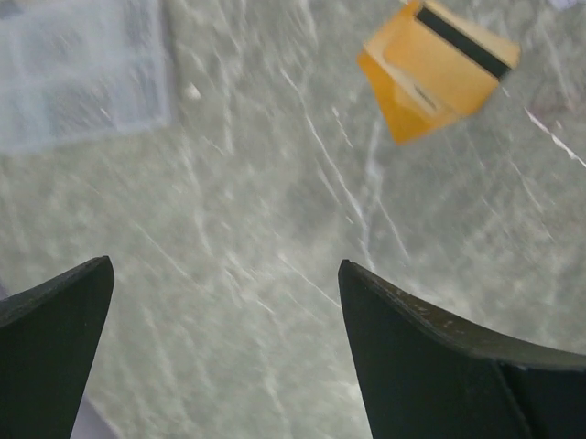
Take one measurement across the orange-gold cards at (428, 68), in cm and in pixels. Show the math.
Actual span ≈ 10.4 cm
Opposite edges: (381, 27), (477, 111)
Apparent span = √((477 - 381)² + (111 - 27)²) = 128 px
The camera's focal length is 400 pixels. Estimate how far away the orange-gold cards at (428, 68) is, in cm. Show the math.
Depth = focal length · actual span / apparent span = 400 · 10.4 / 128 = 32.5 cm
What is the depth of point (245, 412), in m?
0.396
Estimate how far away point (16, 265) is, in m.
0.466
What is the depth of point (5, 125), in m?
0.402
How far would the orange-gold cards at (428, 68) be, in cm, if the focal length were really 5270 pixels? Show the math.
Depth = focal length · actual span / apparent span = 5270 · 10.4 / 128 = 428.2 cm
